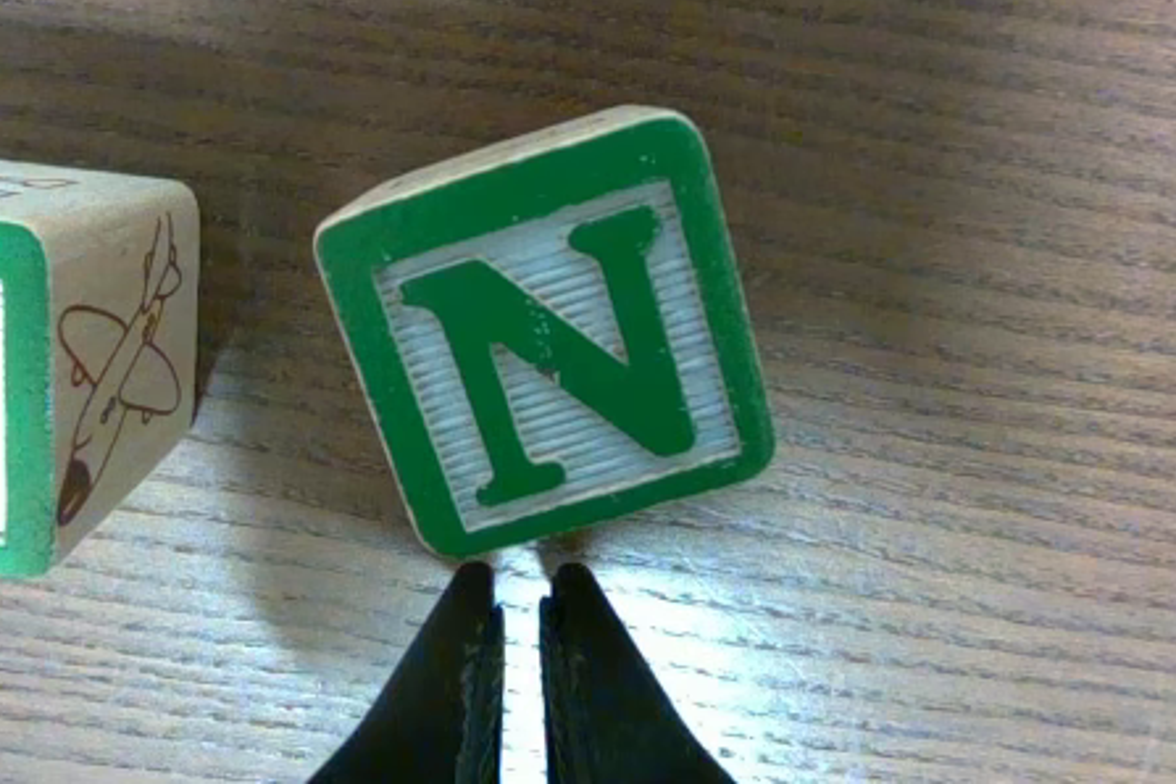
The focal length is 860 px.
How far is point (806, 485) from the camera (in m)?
0.100
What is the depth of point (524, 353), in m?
0.065
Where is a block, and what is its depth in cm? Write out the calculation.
Pixel: (527, 269)
Opposite edges: (364, 385), (735, 277)
Size in the image = sqrt((735 - 364)^2 + (385 - 277)^2) = 386 px
True size: about 2.9 cm
Distance from the camera = focal length * true size / size in the image = 860 * 2.9 / 386 = 6.5 cm
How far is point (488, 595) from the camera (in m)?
0.090
